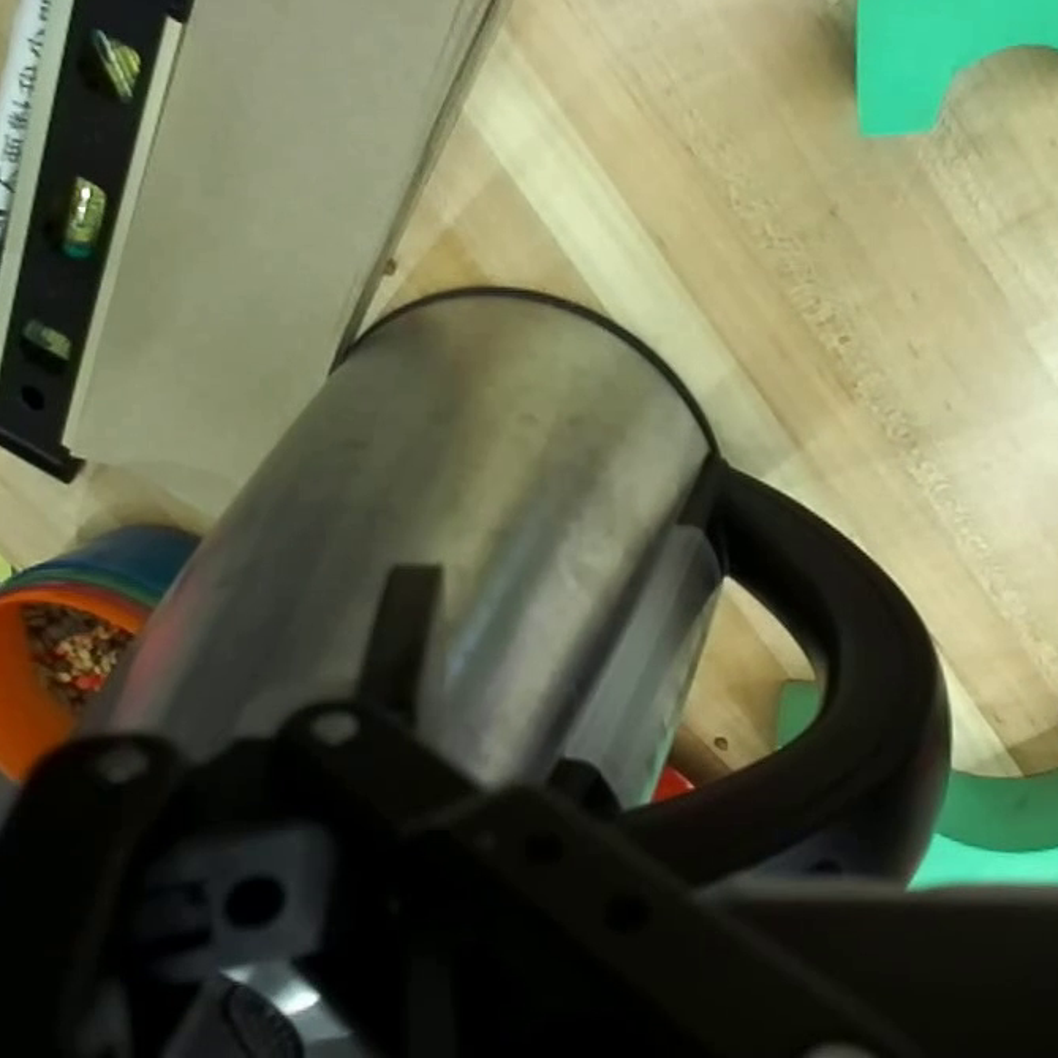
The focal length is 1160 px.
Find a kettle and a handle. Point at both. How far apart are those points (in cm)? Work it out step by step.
Kettle: pixel (497, 459), depth ~ 31.5 cm
Handle: pixel (827, 810), depth ~ 23.3 cm
Offset across the image ~ 10.1 cm
Depth offset = 31.5 - 23.3 = 8.2 cm
Straight-line distance = sqrt(offset across the image**2 + depth offset**2) = sqrt(10.1**2 + 8.2**2) = 13.0 cm
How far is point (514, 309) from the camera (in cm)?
37.2
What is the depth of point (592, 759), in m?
0.27
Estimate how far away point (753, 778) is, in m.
0.24
